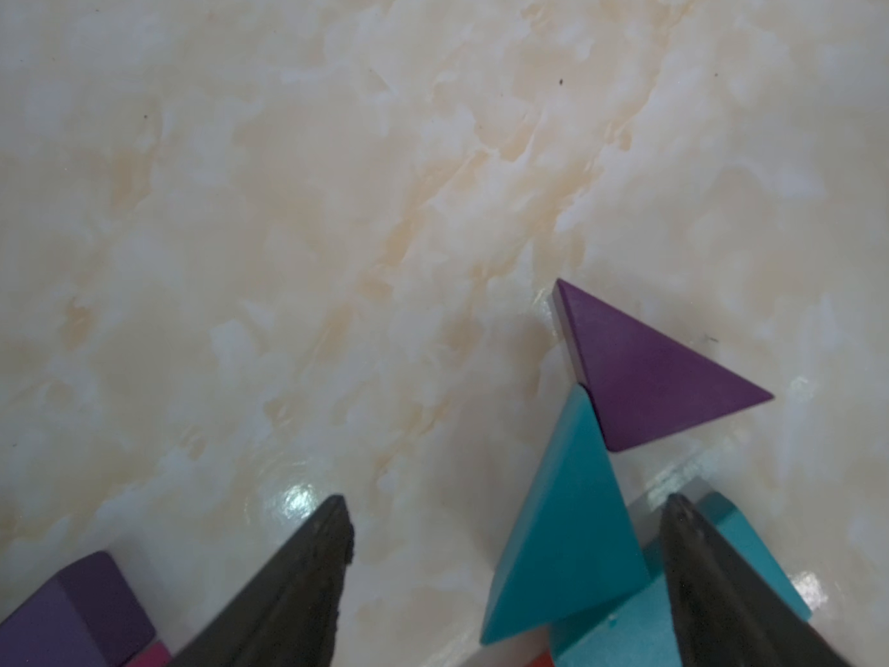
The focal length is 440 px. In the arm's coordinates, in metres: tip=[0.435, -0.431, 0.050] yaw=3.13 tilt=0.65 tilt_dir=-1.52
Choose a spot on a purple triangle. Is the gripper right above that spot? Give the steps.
Purple triangle: pixel (658, 389)
Going straight down, the gripper lands at: (514, 479)
Gap right in the image ≈ 0.035 m
Gap up in the image ≈ 0.026 m
Image right, in the arm's axes = (cos(yaw), sin(yaw)) = (cos(3.13), sin(3.13)) = (-1.000, 0.012)
Image up, in the arm's axes = (-sin(yaw), cos(yaw)) = (-0.012, -1.000)
Move = gap right × image right + gap up × image up = 0.035 × (-1.000, 0.012) + 0.026 × (-0.012, -1.000) = (-0.035, -0.026) m
Target = tip + move = (0.435, -0.431) + (-0.035, -0.026) = (0.400, -0.457) m
Distance to move = √((-0.035)² + (-0.026)²) = 0.044 m
Lined up (within 0.02 m)? 0.044 ≥ 0.02, so no
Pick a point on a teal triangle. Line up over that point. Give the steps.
Teal triangle: pixel (572, 558)
Going straight down, the gripper lands at: (514, 479)
Gap right in the image ≈ 0.014 m
Gap up in the image ≈ -0.009 m
Image right, in the arm's axes = (cos(yaw), sin(yaw)) = (cos(3.13), sin(3.13)) = (-1.000, 0.012)
Image up, in the arm's axes = (-sin(yaw), cos(yaw)) = (-0.012, -1.000)
Move = gap right × image right + gap up × image up = 0.014 × (-1.000, 0.012) + (-0.009) × (-0.012, -1.000) = (-0.014, 0.009) m
Target = tip + move = (0.435, -0.431) + (-0.014, 0.009) = (0.421, -0.422) m
Distance to move = √((-0.014)² + 0.009²) = 0.017 m
Lined up before moving (within 0.02 m)? 0.017 < 0.02, so yes
